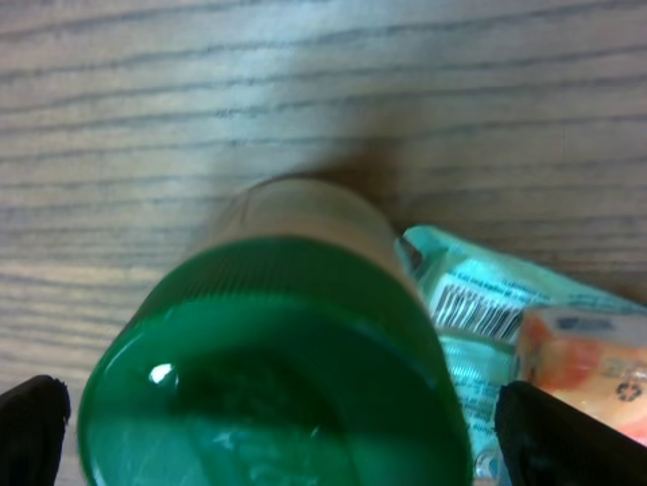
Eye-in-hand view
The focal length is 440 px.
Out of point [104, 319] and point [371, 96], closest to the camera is point [371, 96].
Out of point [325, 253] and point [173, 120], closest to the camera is point [325, 253].
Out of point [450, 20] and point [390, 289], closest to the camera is point [390, 289].
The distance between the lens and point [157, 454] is 0.069 m.
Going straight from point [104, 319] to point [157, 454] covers 0.105 m.
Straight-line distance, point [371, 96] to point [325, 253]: 0.071 m.
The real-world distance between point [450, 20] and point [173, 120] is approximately 0.086 m.
